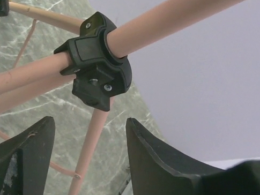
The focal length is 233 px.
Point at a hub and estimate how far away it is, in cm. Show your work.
Position in the image: (96, 59)
Opposite edges: (73, 38), (125, 92)
Size in the image = √((125 − 73)² + (92 − 38)²) = 75 px
True size ≈ 5.4 cm
Distance = focal length × true size / size in the image = 233 × 5.4 / 75 = 16.8 cm
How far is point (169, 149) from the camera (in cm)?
9.3
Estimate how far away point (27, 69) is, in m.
0.15
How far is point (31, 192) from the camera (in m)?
0.10
